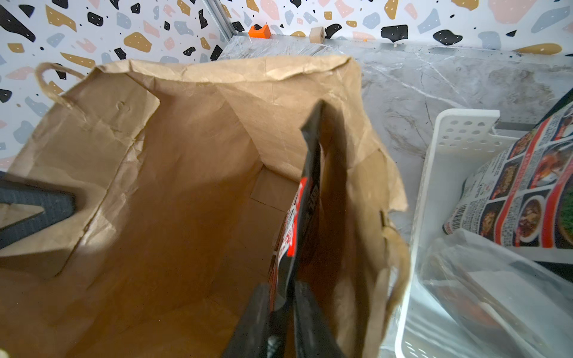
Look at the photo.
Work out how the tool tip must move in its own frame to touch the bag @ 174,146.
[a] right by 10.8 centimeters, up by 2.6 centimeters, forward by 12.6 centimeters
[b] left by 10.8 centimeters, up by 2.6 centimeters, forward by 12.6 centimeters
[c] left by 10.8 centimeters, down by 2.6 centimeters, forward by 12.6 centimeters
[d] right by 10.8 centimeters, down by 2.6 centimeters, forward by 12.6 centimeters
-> [b]
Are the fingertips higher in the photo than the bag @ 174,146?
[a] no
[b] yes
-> [a]
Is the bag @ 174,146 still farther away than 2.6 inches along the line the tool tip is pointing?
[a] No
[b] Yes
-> [b]
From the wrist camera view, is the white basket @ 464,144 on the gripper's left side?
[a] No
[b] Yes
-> [a]
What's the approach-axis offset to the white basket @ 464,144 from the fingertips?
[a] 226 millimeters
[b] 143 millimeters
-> [a]
